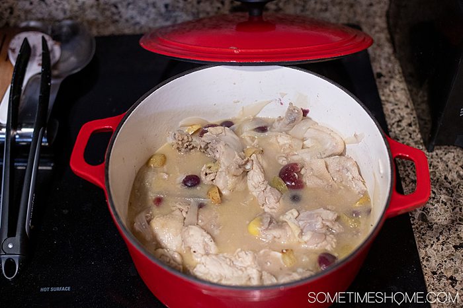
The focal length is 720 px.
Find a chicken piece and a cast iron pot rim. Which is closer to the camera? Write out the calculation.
Chicken piece: at (230, 268), depth ~ 69.3 cm
Cast iron pot rim: at (221, 285), depth ~ 61.9 cm
Depths: 61.9 < 69.3
Closer to the camera: cast iron pot rim
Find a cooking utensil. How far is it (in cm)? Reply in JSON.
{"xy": [65, 65], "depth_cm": 95.6}
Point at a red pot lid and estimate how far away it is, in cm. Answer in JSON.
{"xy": [256, 39], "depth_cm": 76.5}
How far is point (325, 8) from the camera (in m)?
1.009
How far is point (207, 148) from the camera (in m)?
0.821
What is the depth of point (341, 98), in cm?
80.1
